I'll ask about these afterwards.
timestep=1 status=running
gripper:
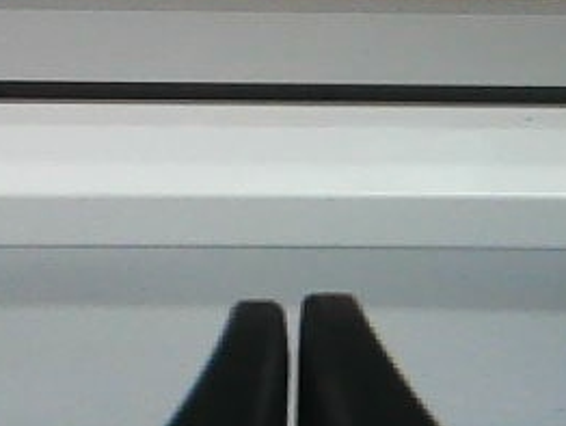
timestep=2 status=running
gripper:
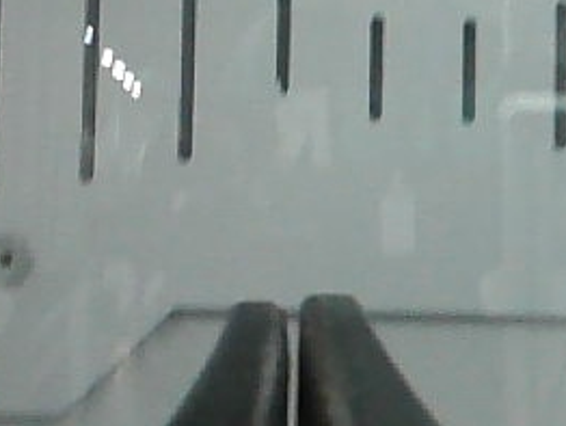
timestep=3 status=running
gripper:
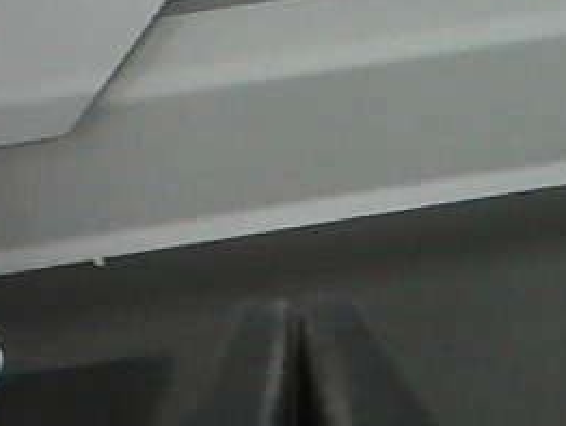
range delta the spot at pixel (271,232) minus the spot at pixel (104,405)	0.284 metres
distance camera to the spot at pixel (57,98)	0.952 metres
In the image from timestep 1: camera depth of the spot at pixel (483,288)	0.374 metres
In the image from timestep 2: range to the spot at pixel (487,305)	1.123 metres
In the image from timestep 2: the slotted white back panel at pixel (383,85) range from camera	1.109 metres
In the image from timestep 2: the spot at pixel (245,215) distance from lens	1.101 metres
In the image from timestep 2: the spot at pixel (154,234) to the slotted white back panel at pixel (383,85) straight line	0.283 metres
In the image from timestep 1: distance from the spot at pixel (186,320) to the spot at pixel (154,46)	0.099 metres
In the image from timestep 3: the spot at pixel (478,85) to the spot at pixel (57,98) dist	0.391 metres
